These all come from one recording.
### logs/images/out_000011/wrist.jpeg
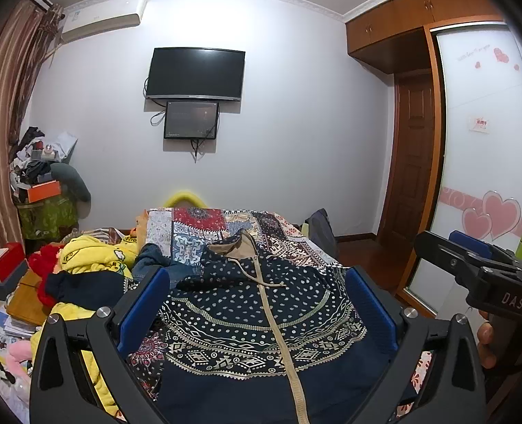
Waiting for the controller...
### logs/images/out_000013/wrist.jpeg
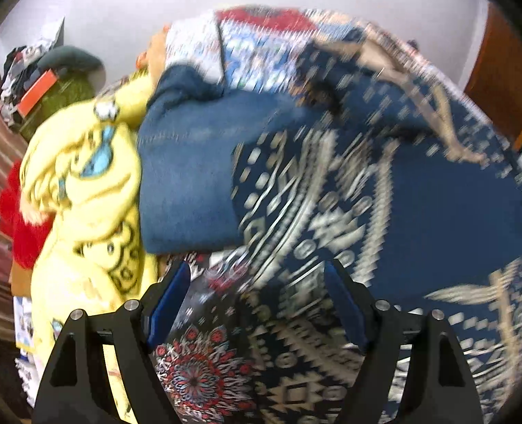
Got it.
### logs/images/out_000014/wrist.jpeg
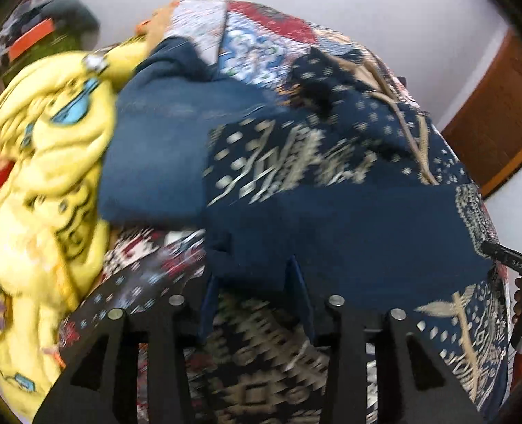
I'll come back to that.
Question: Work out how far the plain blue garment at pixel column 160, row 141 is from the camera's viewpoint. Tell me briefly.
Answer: 0.18 m from the camera.

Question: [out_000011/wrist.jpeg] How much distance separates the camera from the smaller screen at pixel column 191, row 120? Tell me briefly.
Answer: Roughly 1.37 m.

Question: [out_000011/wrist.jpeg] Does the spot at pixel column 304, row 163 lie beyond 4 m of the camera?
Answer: no

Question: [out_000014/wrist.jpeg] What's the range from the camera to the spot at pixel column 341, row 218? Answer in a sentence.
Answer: It's 0.15 m away.

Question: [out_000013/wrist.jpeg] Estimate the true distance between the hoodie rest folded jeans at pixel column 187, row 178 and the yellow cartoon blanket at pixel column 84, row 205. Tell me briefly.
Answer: Just about 0.12 m.

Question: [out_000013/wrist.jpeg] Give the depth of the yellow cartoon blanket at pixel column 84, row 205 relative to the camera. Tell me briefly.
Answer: 0.17 m, roughly.

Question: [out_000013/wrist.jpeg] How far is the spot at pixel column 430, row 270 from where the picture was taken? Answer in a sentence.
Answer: The depth is 0.12 m.

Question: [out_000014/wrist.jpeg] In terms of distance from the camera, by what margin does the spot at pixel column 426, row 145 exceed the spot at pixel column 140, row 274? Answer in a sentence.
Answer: That's about 0.06 m.

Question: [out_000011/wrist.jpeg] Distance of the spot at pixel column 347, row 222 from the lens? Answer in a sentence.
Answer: It's 2.19 m away.

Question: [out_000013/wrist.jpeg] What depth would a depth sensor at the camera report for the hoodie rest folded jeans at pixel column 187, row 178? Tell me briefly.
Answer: 0.21 m, roughly.

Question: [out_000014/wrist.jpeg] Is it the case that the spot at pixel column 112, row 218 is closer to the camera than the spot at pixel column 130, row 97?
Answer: yes

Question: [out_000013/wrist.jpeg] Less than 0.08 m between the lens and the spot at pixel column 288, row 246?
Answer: no

